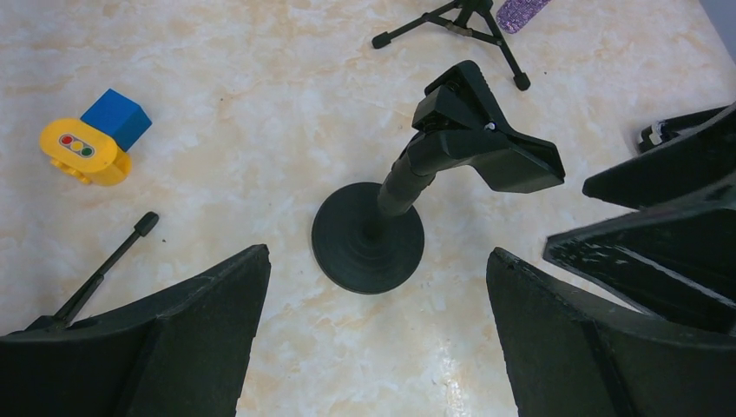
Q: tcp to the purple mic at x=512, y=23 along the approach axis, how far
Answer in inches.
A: 14.9 inches along the approach axis.
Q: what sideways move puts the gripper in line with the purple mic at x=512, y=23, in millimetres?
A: Something like 166 millimetres to the right.
